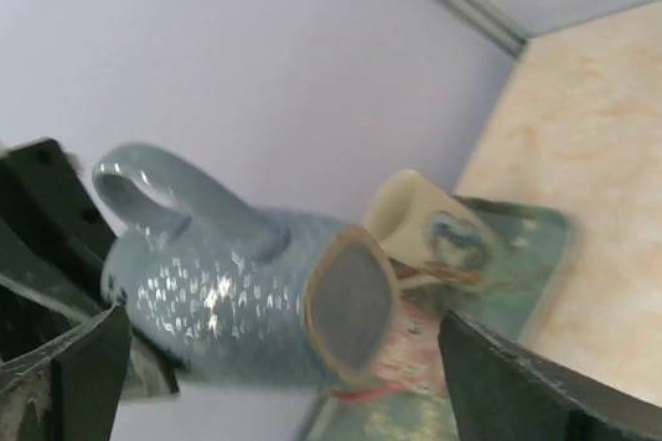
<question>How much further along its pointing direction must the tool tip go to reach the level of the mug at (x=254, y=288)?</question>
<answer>0.8 cm.</answer>
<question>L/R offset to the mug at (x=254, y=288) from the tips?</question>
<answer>0.9 cm to the left.</answer>
